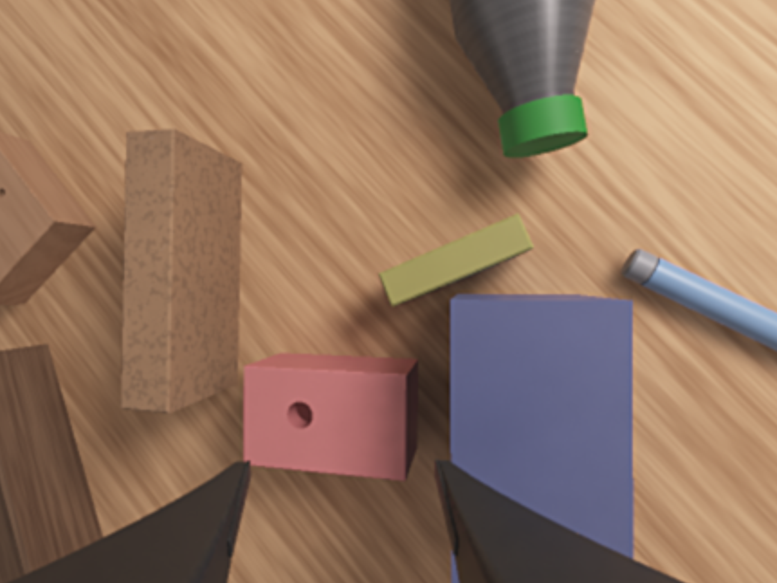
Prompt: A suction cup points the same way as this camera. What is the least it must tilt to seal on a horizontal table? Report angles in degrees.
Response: 9 deg

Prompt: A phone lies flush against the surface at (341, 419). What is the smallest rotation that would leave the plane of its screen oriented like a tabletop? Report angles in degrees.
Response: 0 deg

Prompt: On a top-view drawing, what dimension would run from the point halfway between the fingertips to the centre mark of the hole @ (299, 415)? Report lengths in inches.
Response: 1.4 inches

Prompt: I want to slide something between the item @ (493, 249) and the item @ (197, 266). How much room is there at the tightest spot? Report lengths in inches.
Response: 2.9 inches

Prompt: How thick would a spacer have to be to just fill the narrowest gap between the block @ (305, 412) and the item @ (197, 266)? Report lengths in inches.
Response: 0.8 inches

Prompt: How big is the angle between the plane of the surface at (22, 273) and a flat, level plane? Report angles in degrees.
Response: 89 deg

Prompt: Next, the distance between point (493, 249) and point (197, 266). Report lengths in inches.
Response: 4.6 inches

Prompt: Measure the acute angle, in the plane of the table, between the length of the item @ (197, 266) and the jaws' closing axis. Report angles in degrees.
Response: 88 deg

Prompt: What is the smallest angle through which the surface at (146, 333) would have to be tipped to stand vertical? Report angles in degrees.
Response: 90 deg

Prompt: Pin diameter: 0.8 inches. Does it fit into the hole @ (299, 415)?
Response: nope

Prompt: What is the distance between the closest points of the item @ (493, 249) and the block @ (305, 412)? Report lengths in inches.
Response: 1.0 inches

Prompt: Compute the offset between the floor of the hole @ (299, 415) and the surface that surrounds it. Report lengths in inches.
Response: 0.4 inches

